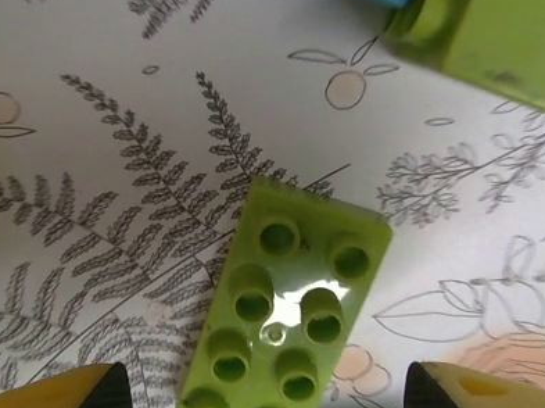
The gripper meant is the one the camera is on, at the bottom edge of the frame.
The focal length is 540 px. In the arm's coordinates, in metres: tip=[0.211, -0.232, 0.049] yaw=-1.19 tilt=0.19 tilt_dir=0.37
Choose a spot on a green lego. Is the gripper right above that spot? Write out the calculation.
Green lego: at (305, 253)
Going straight down, the gripper lands at: (266, 322)
Error right in the picture ≈ 0.008 m
Error up in the picture ≈ 0.015 m
Picture right, in the arm's axes = (cos(yaw), sin(yaw)) = (cos(-1.19), sin(-1.19)) = (0.372, -0.928)
Picture up, in the arm's axes = (-sin(yaw), cos(yaw)) = (0.928, 0.372)
Move = error right · picture right + error up · picture up = 0.008 · (0.372, -0.928) + 0.015 · (0.928, 0.372) = (0.017, -0.002) m
Target = tip + move = (0.211, -0.232) + (0.017, -0.002) = (0.228, -0.234) m
Length of the move = √(0.017² + (-0.002)²) = 0.017 m
Lined up (within 0.02 m)? 0.017 < 0.02, so yes
